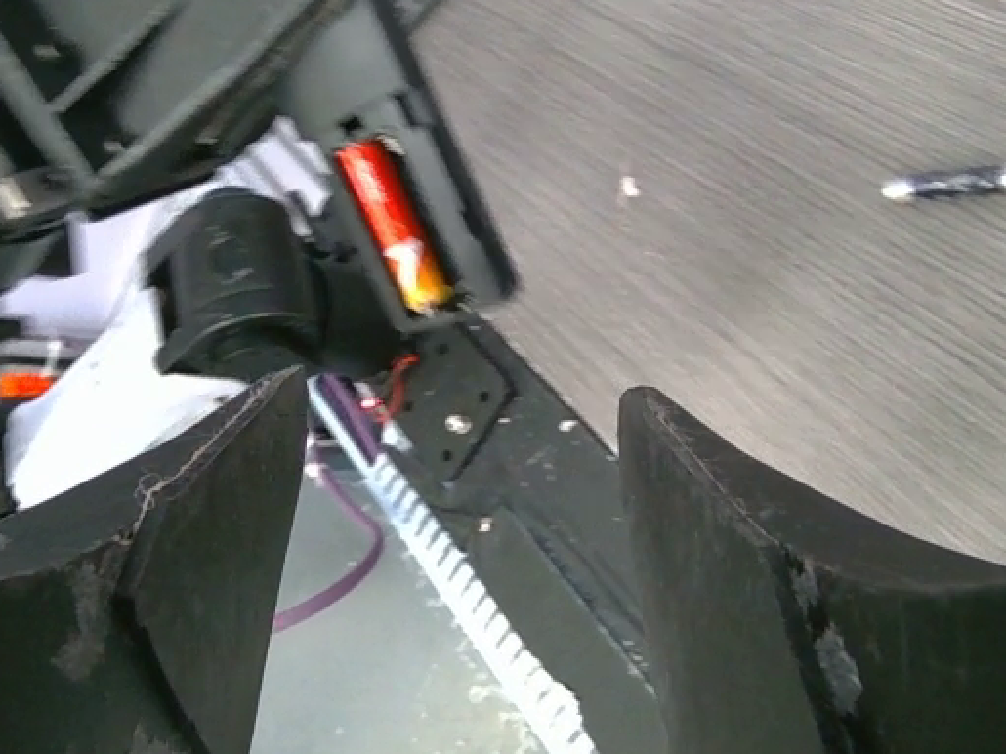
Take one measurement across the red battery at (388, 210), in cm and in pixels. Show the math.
Actual span ≈ 4.3 cm
Edges: (356, 142), (433, 307)
Span in pixels = √((433 - 356)² + (307 - 142)²) = 182 px
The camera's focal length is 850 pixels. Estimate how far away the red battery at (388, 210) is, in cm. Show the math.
Distance = focal length × actual span / span in pixels = 850 × 4.3 / 182 = 20.1 cm
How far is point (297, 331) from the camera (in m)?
0.39
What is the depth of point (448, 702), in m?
0.43
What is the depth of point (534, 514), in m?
0.41
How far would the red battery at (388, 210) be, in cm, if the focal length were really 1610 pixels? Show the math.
Distance = focal length × actual span / span in pixels = 1610 × 4.3 / 182 = 38.0 cm
